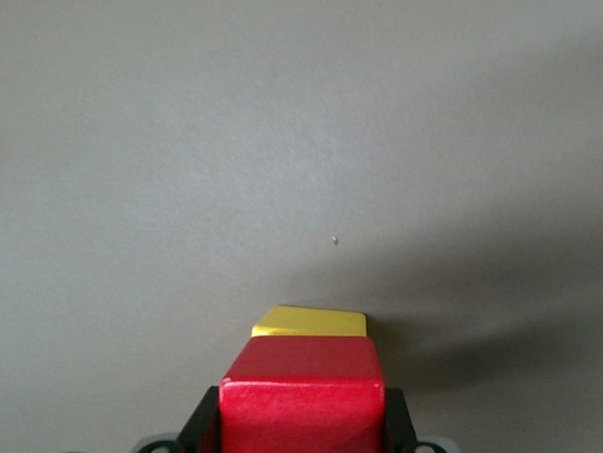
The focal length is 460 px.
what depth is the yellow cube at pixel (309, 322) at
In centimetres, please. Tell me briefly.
Somewhere near 21.3 centimetres.
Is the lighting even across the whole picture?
No, the right side is darker because of a soft shadow.
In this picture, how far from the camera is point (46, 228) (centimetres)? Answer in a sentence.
The depth is 25.5 centimetres.
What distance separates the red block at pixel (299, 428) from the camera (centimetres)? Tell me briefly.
Maybe 13.6 centimetres.
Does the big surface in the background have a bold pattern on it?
No, it is plain and grey, with only a tiny speck standing out.
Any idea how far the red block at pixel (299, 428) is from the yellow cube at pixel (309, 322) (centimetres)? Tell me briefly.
Approximately 7.9 centimetres.
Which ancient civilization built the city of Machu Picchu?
The Inca built Machu Picchu.
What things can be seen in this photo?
A red block, a yellow block, black gripper parts and a plain grey surface with a tiny speck on it.
